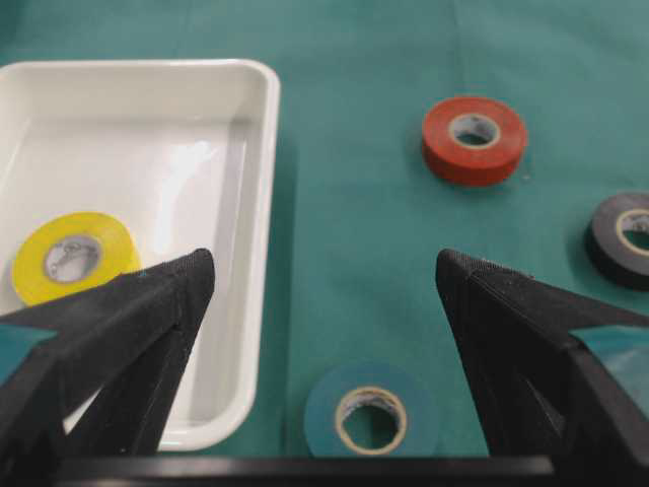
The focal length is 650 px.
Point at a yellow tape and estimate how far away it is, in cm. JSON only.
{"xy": [95, 237], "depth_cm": 42.0}
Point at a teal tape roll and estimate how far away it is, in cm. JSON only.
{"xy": [375, 385], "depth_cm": 36.5}
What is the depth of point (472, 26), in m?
0.581
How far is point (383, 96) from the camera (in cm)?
52.9
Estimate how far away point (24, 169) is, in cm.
48.9
